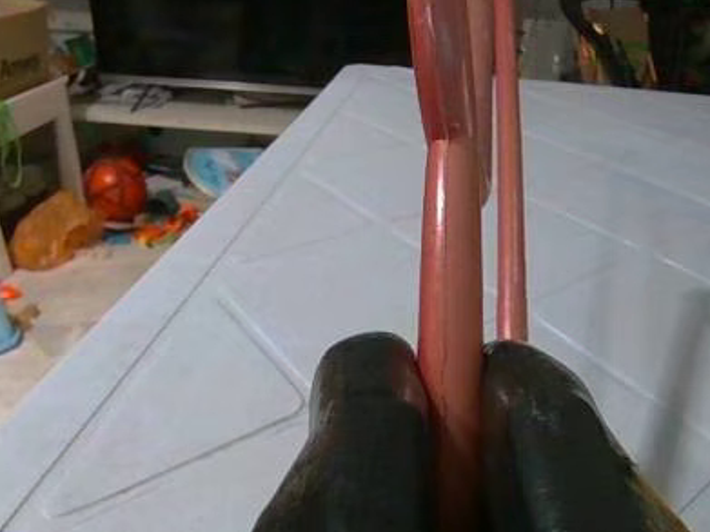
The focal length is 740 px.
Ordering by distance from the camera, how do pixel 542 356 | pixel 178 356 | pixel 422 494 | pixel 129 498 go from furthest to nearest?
1. pixel 178 356
2. pixel 129 498
3. pixel 542 356
4. pixel 422 494

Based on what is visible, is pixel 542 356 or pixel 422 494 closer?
pixel 422 494

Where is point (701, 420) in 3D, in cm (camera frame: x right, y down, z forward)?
(12.7, 5.7, 26.1)

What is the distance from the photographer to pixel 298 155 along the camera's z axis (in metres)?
0.52

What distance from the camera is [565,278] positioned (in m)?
0.37

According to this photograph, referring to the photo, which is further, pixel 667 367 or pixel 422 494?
pixel 667 367

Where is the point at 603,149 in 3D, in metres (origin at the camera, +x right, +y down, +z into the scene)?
(0.197, -0.092, 0.583)

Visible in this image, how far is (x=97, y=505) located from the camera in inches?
8.09

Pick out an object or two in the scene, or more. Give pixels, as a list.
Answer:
- red wire [442, 255]

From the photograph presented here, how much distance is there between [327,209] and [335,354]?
34.4 centimetres

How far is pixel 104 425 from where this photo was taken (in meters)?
0.24

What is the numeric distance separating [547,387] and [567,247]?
13.34 inches

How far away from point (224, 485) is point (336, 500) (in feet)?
0.54

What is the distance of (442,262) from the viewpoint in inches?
3.70

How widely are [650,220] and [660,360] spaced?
17.1 cm

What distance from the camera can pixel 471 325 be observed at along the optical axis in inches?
3.53

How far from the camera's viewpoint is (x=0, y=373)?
152.5 centimetres

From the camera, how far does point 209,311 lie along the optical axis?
1.022ft
